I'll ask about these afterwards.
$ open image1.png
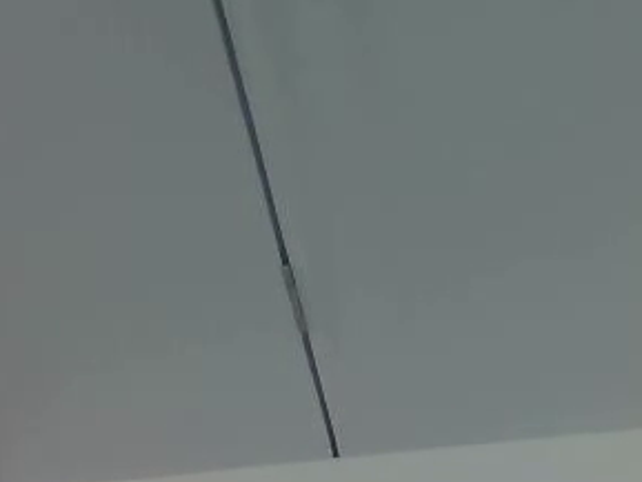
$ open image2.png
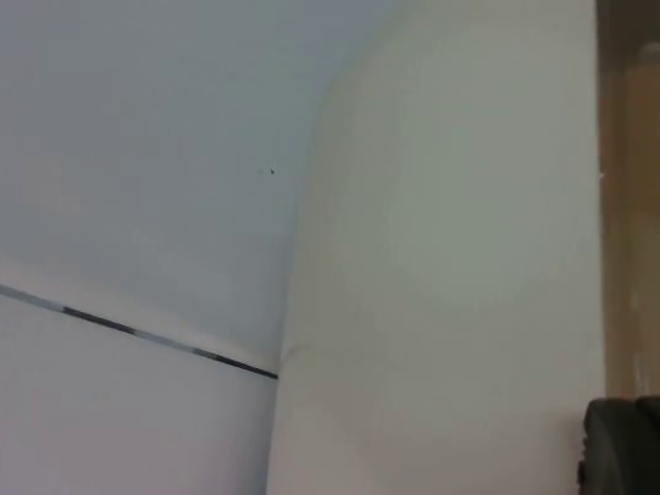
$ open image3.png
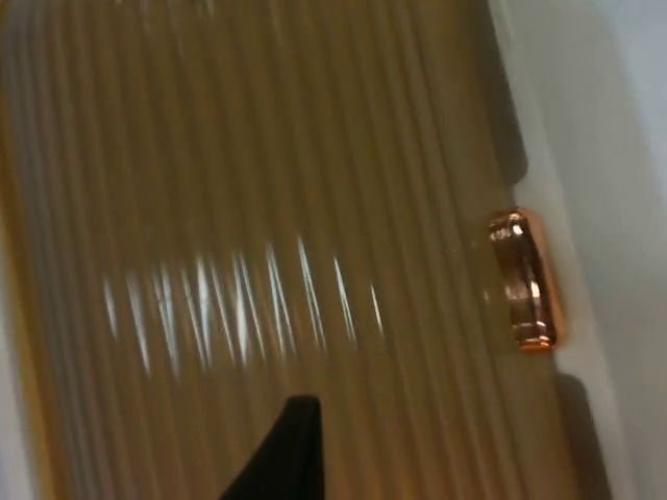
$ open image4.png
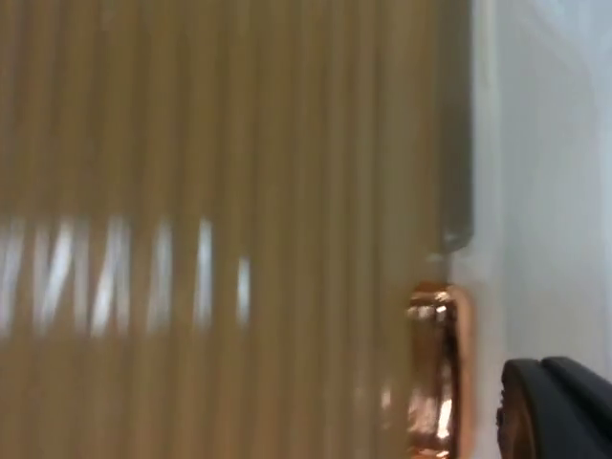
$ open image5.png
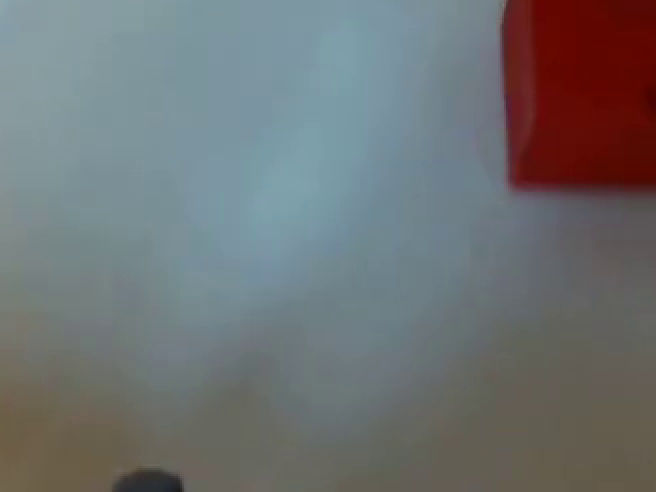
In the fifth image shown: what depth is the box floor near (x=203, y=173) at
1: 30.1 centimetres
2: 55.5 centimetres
1
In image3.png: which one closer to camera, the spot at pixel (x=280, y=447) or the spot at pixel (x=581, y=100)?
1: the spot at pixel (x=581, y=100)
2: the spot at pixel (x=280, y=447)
2
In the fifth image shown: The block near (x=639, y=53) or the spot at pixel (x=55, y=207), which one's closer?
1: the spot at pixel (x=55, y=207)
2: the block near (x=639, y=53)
2
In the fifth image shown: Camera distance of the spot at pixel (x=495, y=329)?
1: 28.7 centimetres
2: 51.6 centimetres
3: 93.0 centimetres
1
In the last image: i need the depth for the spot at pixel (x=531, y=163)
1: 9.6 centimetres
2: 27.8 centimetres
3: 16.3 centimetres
2
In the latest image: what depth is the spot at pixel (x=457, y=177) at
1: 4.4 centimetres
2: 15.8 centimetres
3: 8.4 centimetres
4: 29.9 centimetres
4
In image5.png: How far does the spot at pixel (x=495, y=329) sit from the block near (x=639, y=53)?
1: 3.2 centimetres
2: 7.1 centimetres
2
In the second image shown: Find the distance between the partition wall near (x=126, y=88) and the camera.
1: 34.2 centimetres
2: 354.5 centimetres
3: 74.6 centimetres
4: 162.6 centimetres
1
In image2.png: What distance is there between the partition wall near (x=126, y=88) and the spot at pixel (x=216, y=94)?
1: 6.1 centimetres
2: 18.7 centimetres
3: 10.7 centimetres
1
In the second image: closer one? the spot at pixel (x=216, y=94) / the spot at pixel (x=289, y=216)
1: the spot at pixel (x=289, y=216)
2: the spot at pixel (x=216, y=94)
2
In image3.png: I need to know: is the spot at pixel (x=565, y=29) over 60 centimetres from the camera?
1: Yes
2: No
2
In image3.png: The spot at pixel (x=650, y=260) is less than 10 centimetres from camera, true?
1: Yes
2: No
2
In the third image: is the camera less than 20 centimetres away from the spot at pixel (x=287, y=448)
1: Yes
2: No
1
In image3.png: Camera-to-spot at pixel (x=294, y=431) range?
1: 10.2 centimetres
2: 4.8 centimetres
1
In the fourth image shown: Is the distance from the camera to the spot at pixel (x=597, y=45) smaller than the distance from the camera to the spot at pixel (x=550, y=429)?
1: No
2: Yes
1
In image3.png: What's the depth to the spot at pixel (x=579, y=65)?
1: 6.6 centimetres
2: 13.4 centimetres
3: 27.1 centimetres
3
